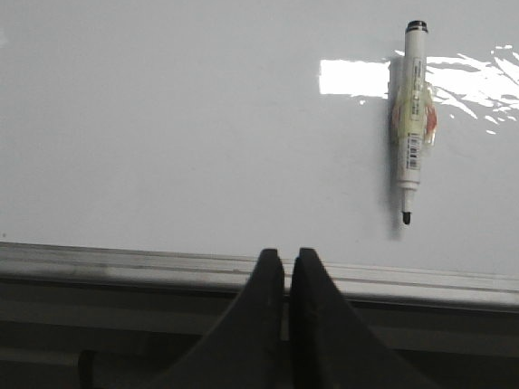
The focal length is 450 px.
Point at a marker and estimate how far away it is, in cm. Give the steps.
Position in the image: (413, 112)
Opposite edges: (414, 21), (414, 193)
Size in pixels = 193 − 21 = 172 px
Real size ≈ 11.8 cm
Distance from the camera = focal length × real size / size in pixels = 450 × 11.8 / 172 = 30.9 cm
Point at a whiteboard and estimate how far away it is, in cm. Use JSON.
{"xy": [194, 101], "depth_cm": 31.6}
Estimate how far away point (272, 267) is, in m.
0.100
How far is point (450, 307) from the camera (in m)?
0.278
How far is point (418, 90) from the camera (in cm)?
29.8
